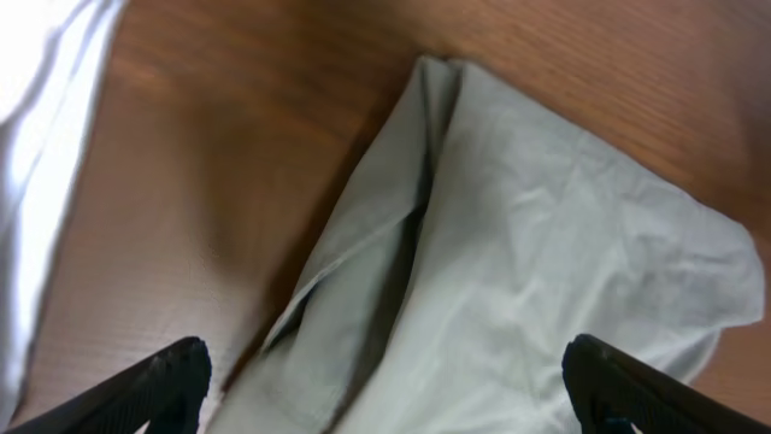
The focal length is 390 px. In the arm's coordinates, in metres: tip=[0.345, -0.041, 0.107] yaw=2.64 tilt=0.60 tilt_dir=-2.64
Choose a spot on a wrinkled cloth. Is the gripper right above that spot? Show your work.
Wrinkled cloth: pixel (54, 30)
Going straight down, the gripper lands at: (313, 292)
Error right in the image ~ -0.107 m
Error up in the image ~ 0.110 m
Image right, in the arm's axes = (cos(yaw), sin(yaw)) = (cos(2.64), sin(2.64)) = (-0.877, 0.481)
Image up, in the arm's axes = (-sin(yaw), cos(yaw)) = (-0.481, -0.877)
Move = error right * image right + error up * image up = -0.107 * (-0.877, 0.481) + 0.110 * (-0.481, -0.877) = (0.041, -0.148) m
Goal = tip + move = (0.345, -0.041) + (0.041, -0.148) = (0.386, -0.189) m
Distance to move = sqrt(0.041**2 + (-0.148)**2) = 0.154 m
Lined up (within 0.02 m)? 0.154 >= 0.02, so no
